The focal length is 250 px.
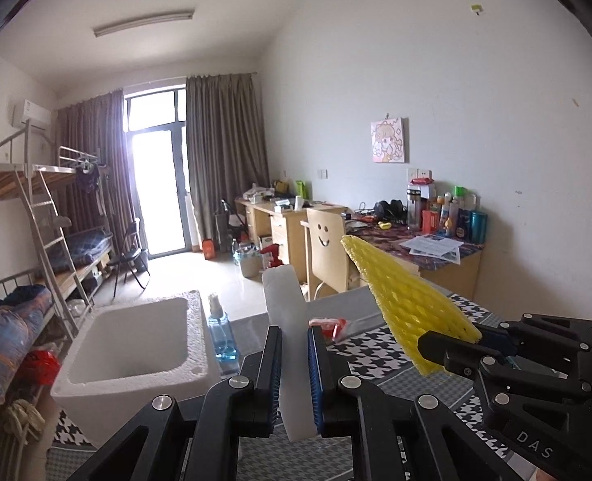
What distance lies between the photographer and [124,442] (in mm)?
41

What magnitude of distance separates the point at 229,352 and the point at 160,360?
0.13 meters

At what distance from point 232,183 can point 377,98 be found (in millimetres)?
2611

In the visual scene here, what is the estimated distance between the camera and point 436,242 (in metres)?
0.98

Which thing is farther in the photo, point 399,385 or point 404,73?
point 404,73

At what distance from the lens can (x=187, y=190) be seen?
347.9 cm

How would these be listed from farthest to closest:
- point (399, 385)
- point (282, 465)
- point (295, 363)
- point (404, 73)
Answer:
1. point (404, 73)
2. point (399, 385)
3. point (282, 465)
4. point (295, 363)

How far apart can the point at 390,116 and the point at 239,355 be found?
160.7 cm

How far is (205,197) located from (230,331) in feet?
11.12

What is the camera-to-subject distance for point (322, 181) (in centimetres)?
239.2

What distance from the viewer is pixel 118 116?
264.7 centimetres

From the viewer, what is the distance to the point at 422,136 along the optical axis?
1243 mm

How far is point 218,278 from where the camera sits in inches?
103.15

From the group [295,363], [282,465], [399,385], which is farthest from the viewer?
[399,385]

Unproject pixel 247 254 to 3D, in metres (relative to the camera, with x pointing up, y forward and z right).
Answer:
(-0.137, 2.592, -0.506)

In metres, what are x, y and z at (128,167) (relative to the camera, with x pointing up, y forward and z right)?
(1.116, 2.929, -2.381)

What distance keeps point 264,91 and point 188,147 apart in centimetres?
140.2

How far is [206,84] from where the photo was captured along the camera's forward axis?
10.181 feet

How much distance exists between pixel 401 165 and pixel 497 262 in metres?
0.83

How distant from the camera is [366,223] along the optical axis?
1.36 metres

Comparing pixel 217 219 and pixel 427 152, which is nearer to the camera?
pixel 427 152

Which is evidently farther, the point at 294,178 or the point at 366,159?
the point at 294,178

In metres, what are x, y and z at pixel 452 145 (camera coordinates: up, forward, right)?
(0.525, 1.074, 0.814)
